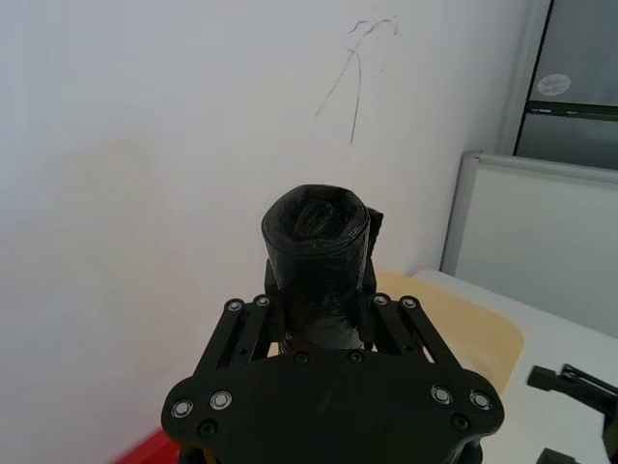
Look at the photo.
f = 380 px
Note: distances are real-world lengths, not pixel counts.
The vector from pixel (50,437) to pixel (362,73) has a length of 449mm.
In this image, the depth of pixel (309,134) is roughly 403mm.
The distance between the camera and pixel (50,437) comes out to 288mm.
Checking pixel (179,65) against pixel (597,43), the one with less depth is pixel (179,65).
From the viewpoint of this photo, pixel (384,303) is 156mm away.
